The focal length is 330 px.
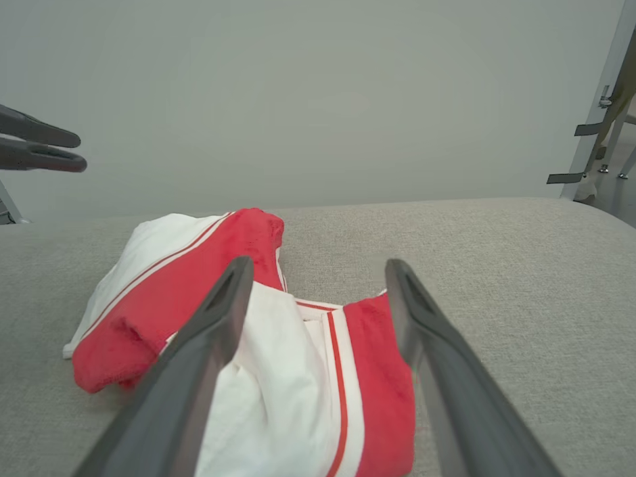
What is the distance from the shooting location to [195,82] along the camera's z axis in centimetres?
56.3

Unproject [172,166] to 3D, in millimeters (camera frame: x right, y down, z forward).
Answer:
(-291, -143, 652)

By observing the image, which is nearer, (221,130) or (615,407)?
(615,407)

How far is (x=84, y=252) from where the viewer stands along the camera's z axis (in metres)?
0.35

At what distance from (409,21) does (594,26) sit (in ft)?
0.94

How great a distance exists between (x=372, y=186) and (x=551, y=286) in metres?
0.42

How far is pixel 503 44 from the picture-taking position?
0.52m

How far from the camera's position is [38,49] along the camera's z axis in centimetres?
53.4

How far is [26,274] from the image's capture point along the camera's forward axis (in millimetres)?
323

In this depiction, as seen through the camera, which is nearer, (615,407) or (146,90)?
(615,407)

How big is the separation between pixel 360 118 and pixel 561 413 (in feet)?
1.69

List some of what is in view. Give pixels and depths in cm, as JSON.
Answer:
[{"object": "garment", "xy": [179, 292], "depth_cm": 20.1}]

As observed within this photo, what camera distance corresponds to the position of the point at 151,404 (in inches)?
2.42

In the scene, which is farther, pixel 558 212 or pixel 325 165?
pixel 325 165

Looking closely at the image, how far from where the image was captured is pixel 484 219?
38.1 cm

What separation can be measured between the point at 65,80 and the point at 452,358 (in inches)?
29.64

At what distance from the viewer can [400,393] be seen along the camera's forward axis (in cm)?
18.6

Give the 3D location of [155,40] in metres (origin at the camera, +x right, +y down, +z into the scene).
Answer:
(-0.267, -0.325, 0.526)
